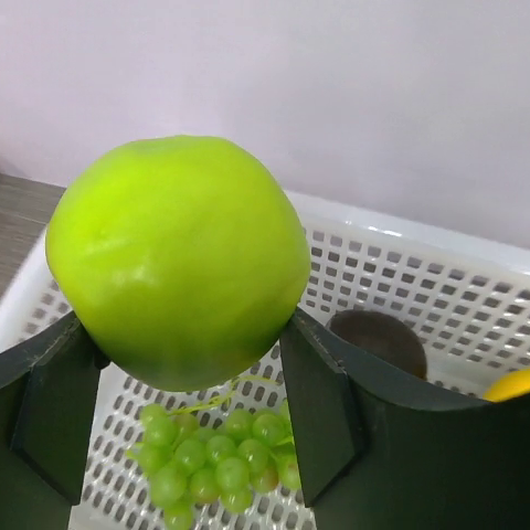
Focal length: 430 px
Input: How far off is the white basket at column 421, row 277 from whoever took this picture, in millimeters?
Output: 233 mm
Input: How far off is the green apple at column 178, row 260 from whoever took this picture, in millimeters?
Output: 103 mm
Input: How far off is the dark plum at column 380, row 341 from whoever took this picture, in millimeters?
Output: 235 mm
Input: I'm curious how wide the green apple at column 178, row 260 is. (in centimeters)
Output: 6.5 cm
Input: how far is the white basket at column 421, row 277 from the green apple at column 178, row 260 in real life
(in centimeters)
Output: 18.0 cm
